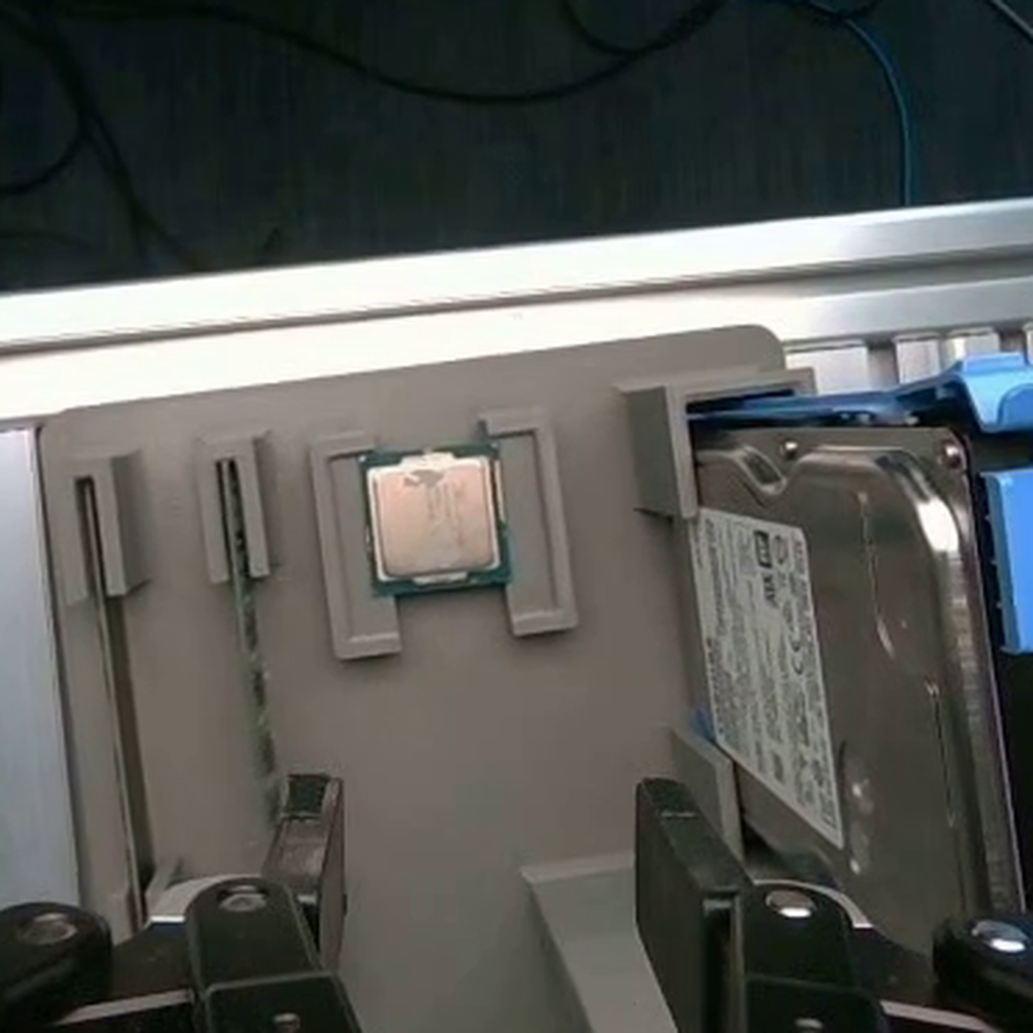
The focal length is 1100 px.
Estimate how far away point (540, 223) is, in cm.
115.3
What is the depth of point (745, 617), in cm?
24.7
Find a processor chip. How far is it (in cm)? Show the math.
Position in the image: (431, 501)
Edges: (429, 452), (441, 587)
Apparent size = √((441 - 429)² + (587 - 452)²) = 136 px
Actual size ≈ 3.6 cm
Distance = focal length × actual size / apparent size = 1100 × 3.6 / 136 = 29.1 cm
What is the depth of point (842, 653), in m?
0.196
